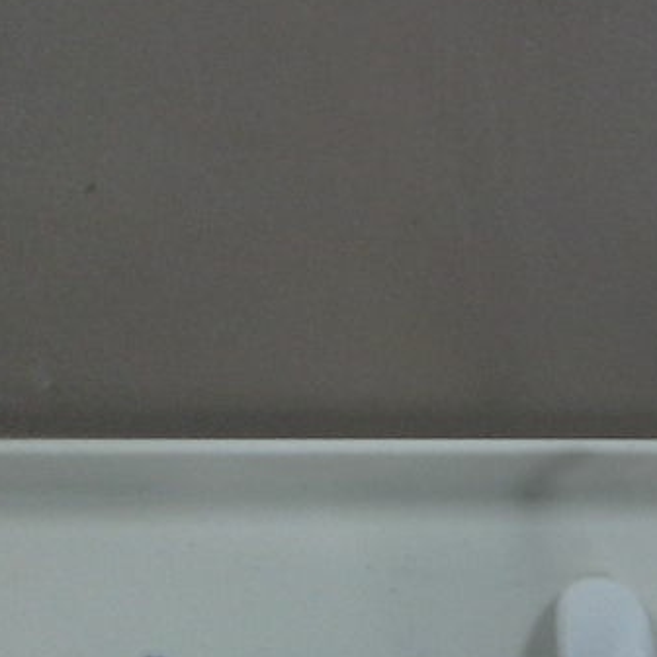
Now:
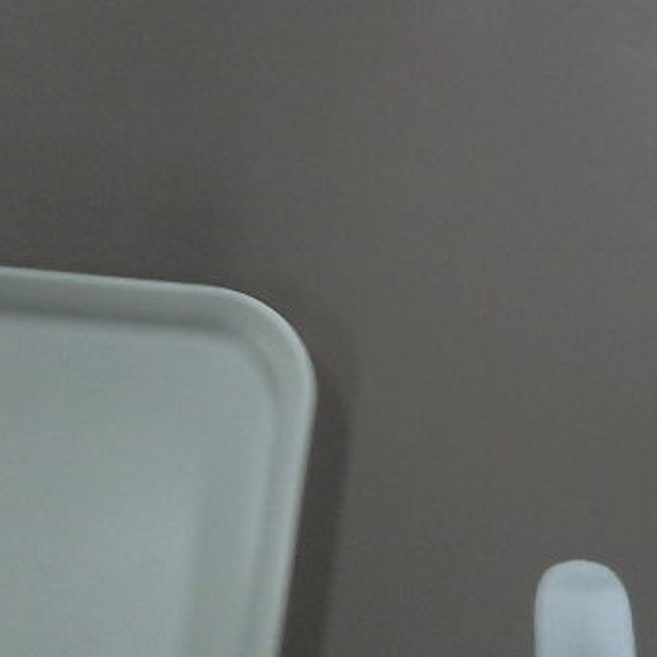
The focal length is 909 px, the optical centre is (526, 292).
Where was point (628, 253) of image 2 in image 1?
out of view
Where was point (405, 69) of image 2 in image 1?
out of view
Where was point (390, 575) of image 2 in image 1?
out of view
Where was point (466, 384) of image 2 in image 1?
out of view
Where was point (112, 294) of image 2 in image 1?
out of view
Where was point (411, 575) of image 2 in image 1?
out of view
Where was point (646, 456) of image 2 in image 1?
out of view
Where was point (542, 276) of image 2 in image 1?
out of view
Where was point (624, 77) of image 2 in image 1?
out of view
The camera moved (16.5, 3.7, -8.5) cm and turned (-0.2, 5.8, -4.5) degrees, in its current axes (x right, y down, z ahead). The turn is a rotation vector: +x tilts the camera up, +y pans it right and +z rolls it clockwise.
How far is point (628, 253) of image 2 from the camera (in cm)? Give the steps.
Same point in image 1: out of view, so can't triangulate
Depth ~ 32.6 cm
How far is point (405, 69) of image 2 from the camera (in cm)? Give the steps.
Same point in image 1: out of view, so can't triangulate
Depth ~ 32.7 cm
